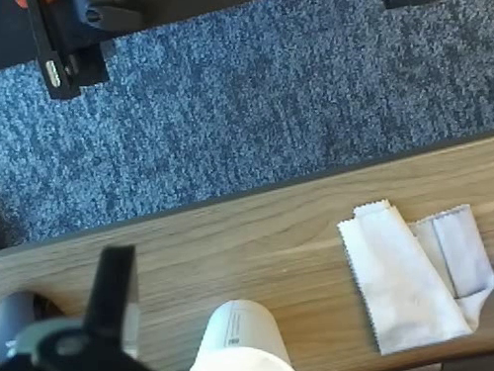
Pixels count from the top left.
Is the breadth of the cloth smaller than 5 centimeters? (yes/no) no
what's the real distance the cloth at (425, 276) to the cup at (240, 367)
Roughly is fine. 17 centimeters
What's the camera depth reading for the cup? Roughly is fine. 50 centimeters
